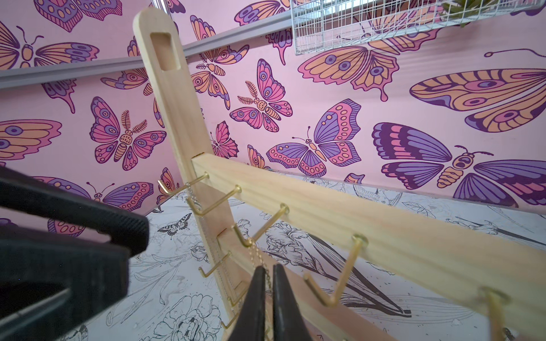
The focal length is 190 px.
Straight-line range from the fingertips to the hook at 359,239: 1.8 in.
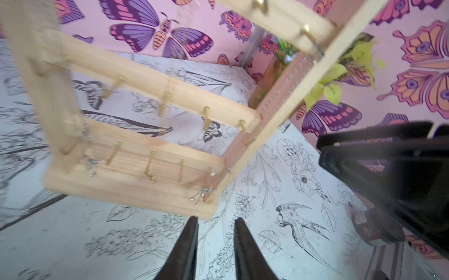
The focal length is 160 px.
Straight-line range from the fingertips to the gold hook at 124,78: 5.3 in.
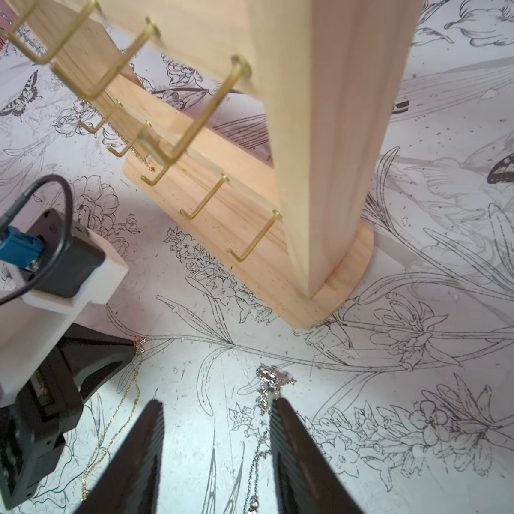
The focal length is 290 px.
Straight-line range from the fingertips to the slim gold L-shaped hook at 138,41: 4.8 in.
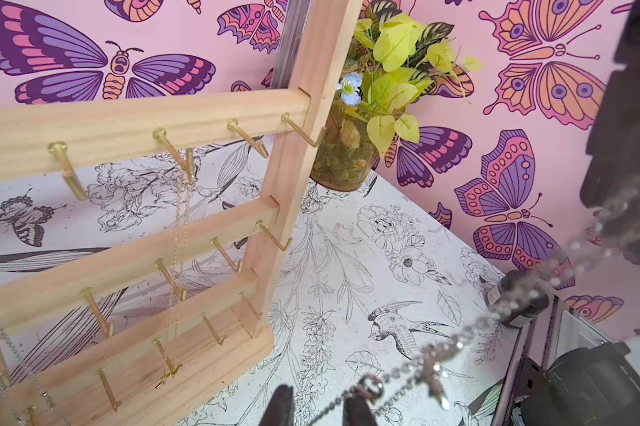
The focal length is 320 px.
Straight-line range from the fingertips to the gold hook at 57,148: 5.3 in.
